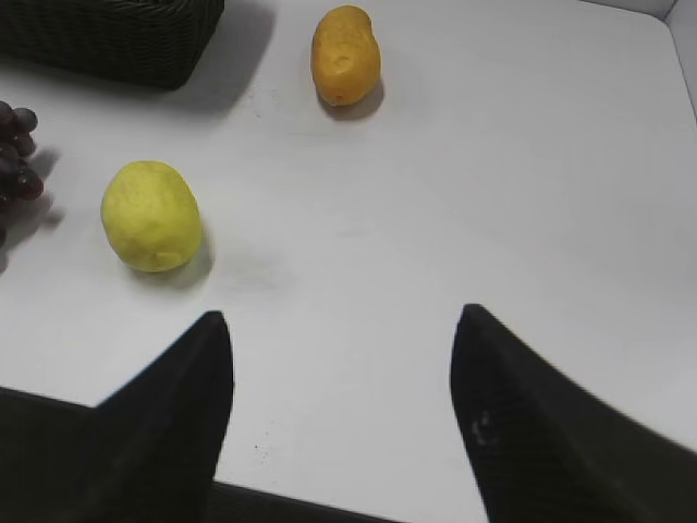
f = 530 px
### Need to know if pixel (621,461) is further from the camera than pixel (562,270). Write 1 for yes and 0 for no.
0

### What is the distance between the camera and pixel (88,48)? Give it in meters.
0.442

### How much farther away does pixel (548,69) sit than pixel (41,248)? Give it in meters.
0.181

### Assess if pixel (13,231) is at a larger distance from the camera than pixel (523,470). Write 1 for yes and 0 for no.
1

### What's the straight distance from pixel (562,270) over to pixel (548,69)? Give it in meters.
0.254

